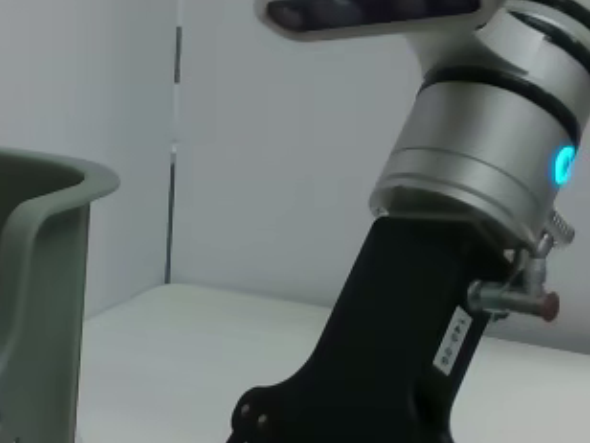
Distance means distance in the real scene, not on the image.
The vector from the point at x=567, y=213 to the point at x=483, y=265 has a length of 49 centimetres.
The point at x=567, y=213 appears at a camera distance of 85 centimetres.
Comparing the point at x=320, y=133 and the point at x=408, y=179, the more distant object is the point at x=320, y=133.
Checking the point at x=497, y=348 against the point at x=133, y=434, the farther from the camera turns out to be the point at x=497, y=348.
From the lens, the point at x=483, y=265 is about 37 centimetres away.
